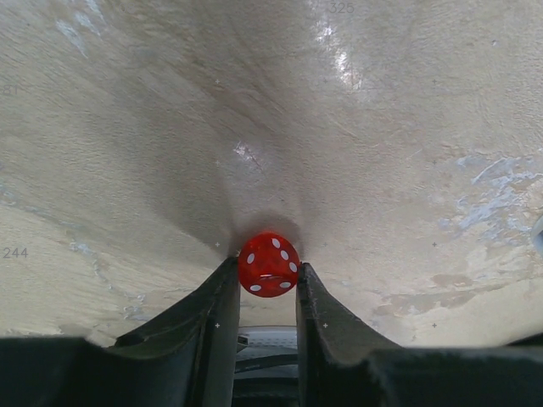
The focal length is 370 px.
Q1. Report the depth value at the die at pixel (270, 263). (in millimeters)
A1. 129

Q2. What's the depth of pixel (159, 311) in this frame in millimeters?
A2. 172

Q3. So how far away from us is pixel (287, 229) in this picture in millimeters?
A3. 136

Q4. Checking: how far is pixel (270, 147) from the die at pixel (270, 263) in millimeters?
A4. 44

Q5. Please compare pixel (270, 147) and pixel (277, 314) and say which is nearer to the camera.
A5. pixel (270, 147)

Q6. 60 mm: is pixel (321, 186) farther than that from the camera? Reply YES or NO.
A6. YES.

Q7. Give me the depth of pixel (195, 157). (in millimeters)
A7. 107

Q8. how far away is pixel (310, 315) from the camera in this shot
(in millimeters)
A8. 88

